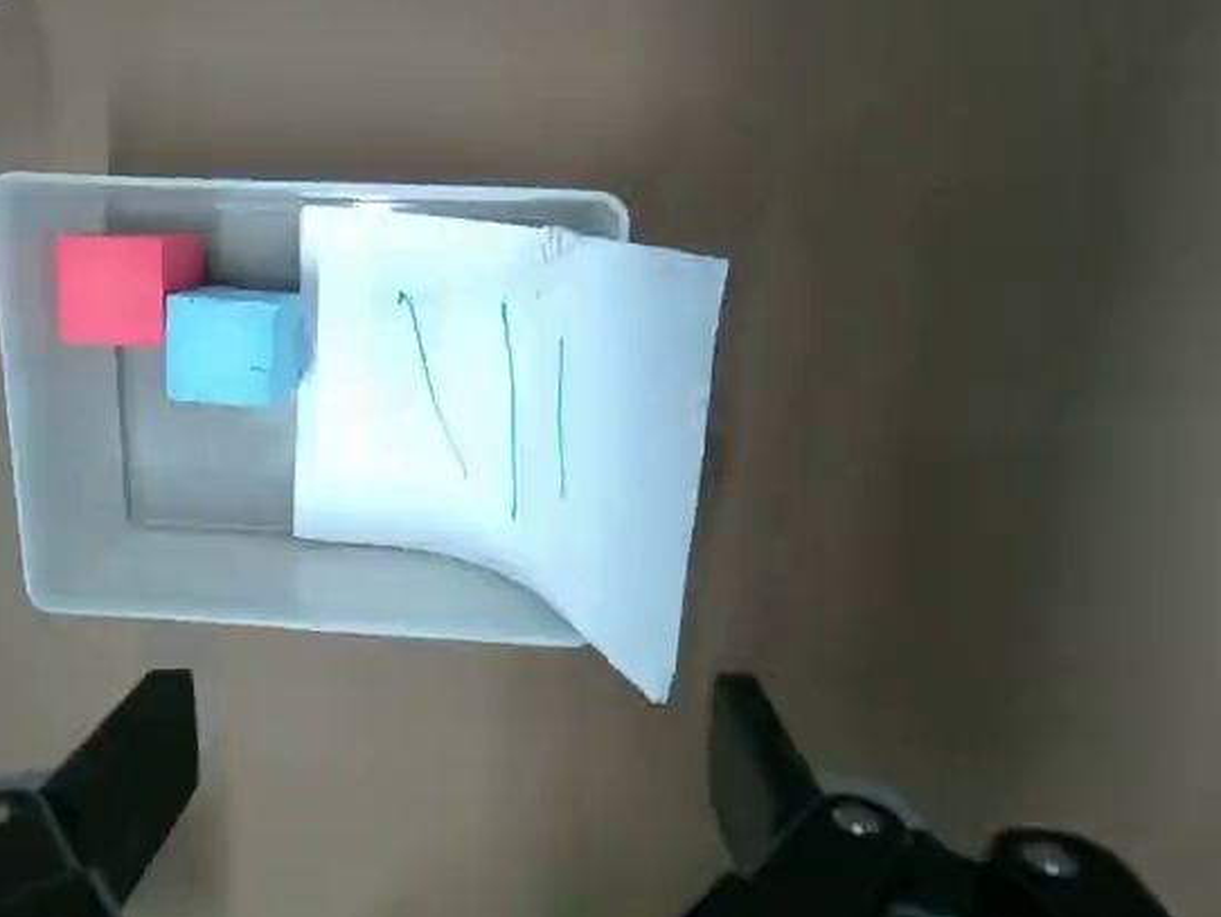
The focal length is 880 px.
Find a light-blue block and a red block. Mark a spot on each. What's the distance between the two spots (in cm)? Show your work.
Light-blue block: at (235, 348), depth ≈ 48.9 cm
Red block: at (129, 289), depth ≈ 48.1 cm
Difference across the image ≈ 6.5 cm
Depth difference = 48.9 - 48.1 = 0.8 cm
Total distance = √(difference across the image² + depth difference²) = √(6.5² + 0.8²) = 6.5 cm
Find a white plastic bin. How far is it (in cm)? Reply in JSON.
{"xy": [287, 604], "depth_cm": 49.7}
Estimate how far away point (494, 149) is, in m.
0.514
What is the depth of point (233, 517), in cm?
57.7
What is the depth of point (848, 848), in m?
0.090
